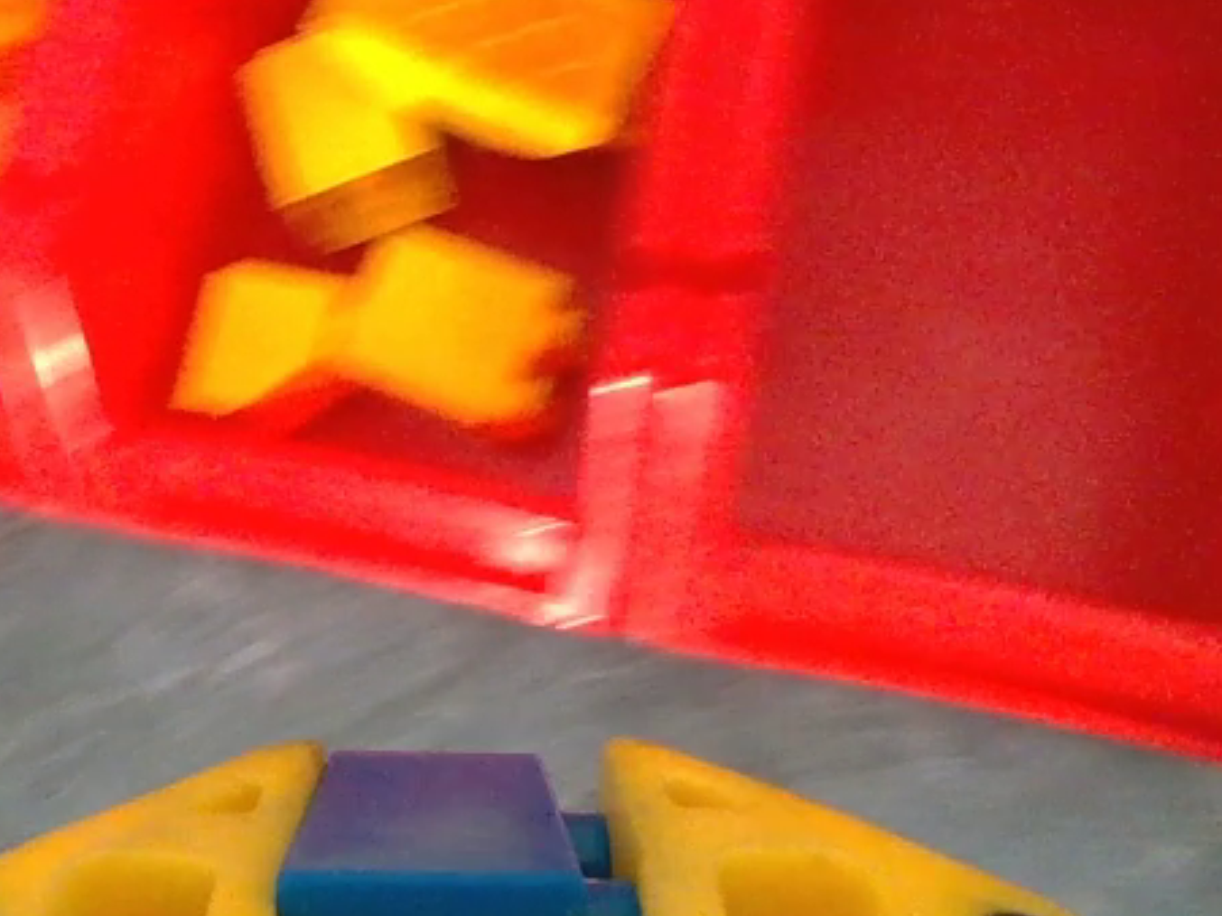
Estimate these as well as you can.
### If the orange lego near <453, 326> started tipping sideways toward the yellow brick near <256, 340>, which side of the orange lego near <453, 326>, right or left as the camera sees it, would need a brace?
left

### On which side should I place a label so it sits over the yellow brick near <256, 340>, right or left?
left

### If the only one of the yellow brick near <256, 340> and the blue lego near <437, 895> left unmoved is the one nearest the lens, is the blue lego near <437, 895> left unmoved?
yes

### Would it be a mistake to say the blue lego near <437, 895> is farther from the camera than the orange lego near <453, 326>?
yes

